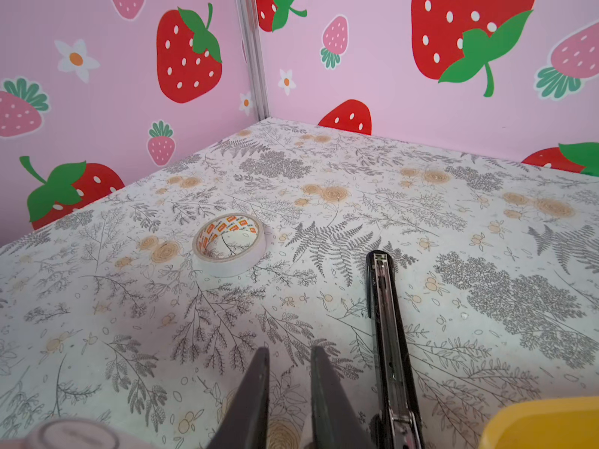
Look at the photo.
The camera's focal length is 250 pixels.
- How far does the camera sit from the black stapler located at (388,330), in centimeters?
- 21.2 centimeters
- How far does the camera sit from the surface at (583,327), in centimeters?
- 23.1 centimeters
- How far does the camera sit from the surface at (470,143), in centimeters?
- 50.2 centimeters
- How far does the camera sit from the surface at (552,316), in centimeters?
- 24.0 centimeters
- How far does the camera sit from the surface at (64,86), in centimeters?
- 42.3 centimeters
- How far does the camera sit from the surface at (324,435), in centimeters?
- 6.6 centimeters
